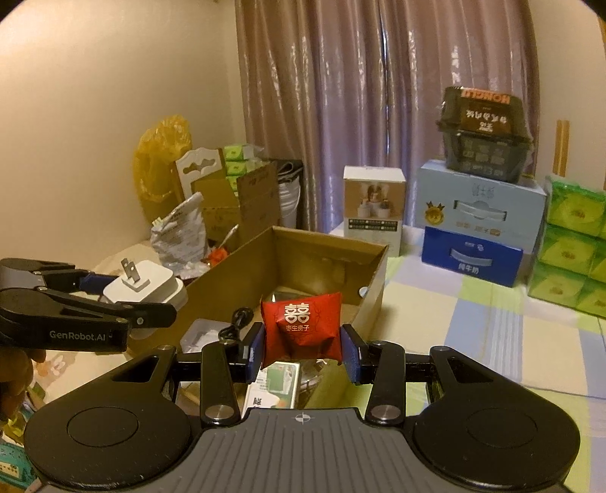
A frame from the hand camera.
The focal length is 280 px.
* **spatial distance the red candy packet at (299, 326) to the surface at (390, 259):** 535 mm
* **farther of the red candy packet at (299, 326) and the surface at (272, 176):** the surface at (272, 176)
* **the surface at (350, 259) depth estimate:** 453 mm
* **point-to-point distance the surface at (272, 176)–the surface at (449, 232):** 1077 mm
